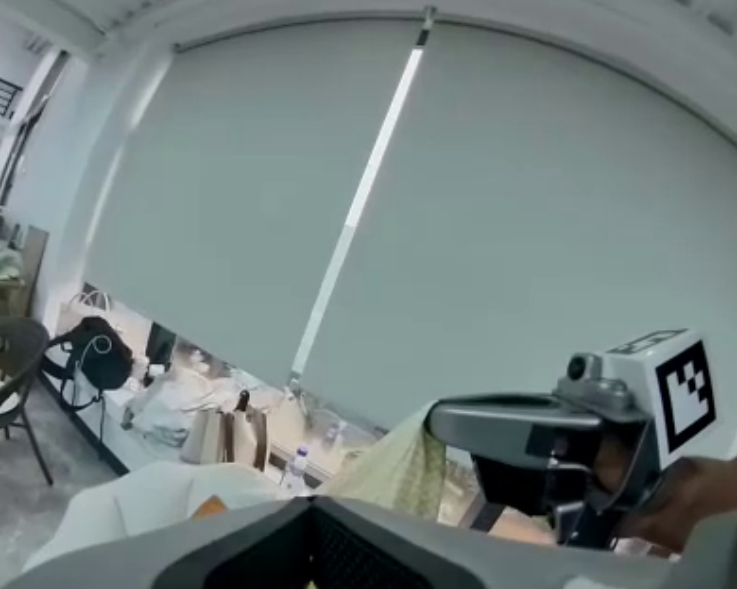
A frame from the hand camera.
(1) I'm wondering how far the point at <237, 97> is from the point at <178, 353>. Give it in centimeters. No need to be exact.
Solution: Around 146 centimeters, point to point.
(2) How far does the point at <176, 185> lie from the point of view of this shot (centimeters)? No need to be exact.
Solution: I'd estimate 129 centimeters.
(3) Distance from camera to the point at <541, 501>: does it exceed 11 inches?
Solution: no
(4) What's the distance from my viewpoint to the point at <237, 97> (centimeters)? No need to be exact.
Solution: Its depth is about 132 centimeters.
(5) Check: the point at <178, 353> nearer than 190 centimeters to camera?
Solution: yes
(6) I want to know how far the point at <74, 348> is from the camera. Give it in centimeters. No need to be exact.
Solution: 88 centimeters from the camera.
